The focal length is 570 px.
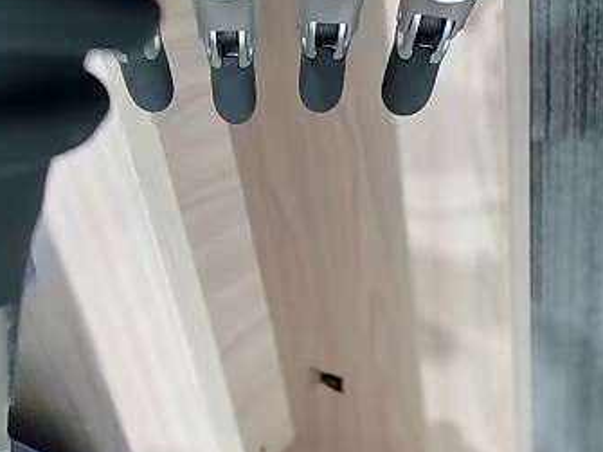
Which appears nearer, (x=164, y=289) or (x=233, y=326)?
(x=164, y=289)

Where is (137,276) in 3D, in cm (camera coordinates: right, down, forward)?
(-8.5, 2.6, 28.5)

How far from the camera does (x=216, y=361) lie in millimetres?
303

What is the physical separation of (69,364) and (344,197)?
0.38 metres

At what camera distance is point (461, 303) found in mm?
647

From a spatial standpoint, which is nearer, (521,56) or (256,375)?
(521,56)

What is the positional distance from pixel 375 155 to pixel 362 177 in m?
0.03

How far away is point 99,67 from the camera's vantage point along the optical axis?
233 mm

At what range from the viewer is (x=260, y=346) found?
814 millimetres

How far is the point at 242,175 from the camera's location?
0.74 m

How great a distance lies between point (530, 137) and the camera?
61.4cm

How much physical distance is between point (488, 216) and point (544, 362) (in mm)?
216

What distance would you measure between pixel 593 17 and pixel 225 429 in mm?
484

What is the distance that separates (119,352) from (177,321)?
0.240 feet

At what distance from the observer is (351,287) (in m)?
0.71

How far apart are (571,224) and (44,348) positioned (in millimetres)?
524

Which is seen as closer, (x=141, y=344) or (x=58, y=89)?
(x=58, y=89)

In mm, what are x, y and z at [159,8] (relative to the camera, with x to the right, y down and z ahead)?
(-16, -25, 64)

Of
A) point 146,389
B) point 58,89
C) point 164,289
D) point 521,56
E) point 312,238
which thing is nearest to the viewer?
point 58,89

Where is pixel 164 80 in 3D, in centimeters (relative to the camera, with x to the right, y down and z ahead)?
(-4.4, -4.7, 17.8)

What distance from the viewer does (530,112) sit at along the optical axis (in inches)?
23.85

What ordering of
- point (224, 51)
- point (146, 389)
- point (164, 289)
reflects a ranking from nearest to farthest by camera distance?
point (224, 51) → point (164, 289) → point (146, 389)

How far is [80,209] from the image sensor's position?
0.959 feet
